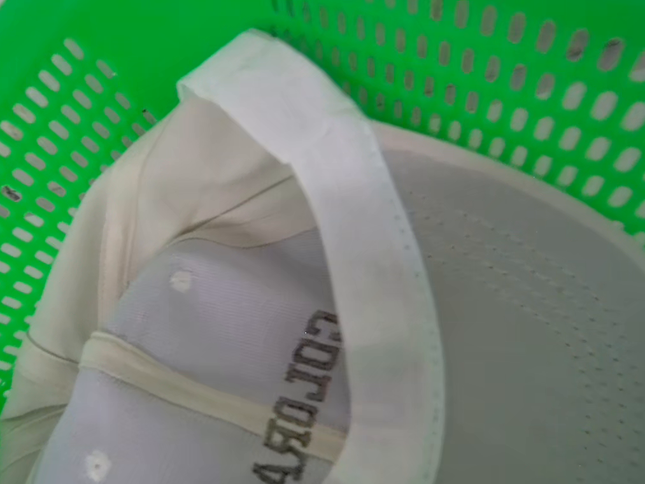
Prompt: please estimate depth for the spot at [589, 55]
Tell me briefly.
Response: It's about 113mm away.

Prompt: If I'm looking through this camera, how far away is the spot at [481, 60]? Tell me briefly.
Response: It's about 129mm away.

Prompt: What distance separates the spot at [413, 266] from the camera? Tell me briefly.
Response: It's 137mm away.

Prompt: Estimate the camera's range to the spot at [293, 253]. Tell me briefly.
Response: Roughly 163mm.

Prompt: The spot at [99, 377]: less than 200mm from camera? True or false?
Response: true

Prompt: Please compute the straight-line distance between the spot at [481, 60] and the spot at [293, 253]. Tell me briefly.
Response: Approximately 82mm.

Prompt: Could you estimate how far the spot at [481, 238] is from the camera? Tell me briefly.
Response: Maybe 137mm.

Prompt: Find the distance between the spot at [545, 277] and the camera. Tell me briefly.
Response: The camera is 134mm from the spot at [545, 277].

